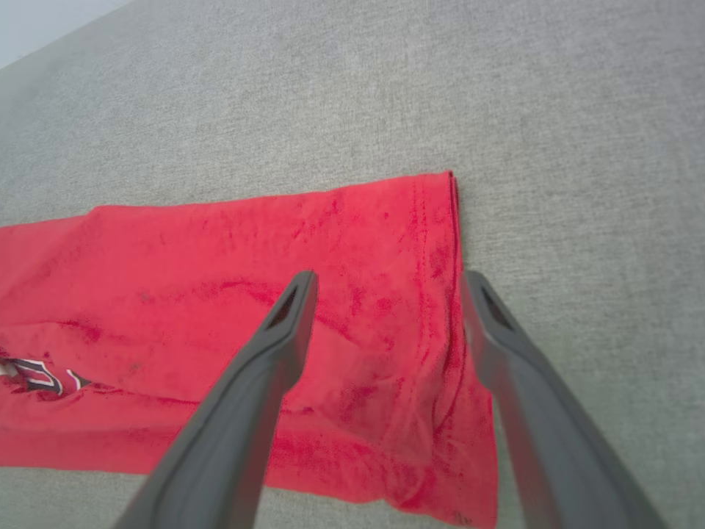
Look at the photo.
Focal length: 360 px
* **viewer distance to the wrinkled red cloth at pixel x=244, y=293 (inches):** 7.1
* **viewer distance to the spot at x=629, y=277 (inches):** 5.1
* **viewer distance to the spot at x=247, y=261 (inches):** 7.2
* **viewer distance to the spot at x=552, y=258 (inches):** 5.6
